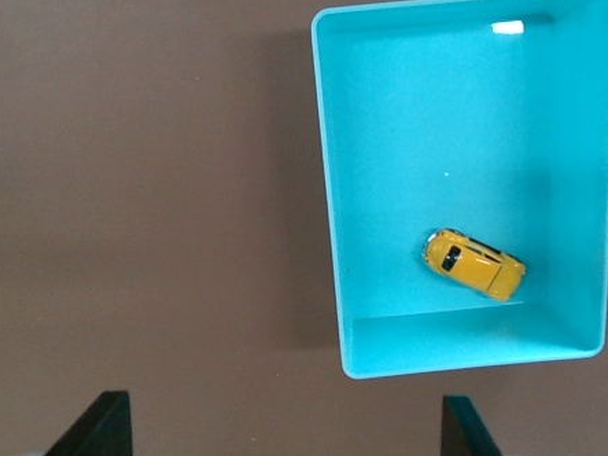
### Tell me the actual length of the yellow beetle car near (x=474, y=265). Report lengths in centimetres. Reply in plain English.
The object referred to as the yellow beetle car near (x=474, y=265) is roughly 10.5 centimetres long.

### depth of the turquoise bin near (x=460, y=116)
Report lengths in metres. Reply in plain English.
From where the picture was taken, the turquoise bin near (x=460, y=116) is about 0.527 metres away.

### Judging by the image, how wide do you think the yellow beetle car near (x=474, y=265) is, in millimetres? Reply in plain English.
Width-wise, the yellow beetle car near (x=474, y=265) comes in at 44 millimetres.

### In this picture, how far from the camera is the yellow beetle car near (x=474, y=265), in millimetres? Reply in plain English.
The distance between the lens and the yellow beetle car near (x=474, y=265) is 532 millimetres.

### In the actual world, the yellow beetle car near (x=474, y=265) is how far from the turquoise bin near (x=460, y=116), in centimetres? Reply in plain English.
From the yellow beetle car near (x=474, y=265) to the turquoise bin near (x=460, y=116) it is 15.0 centimetres.

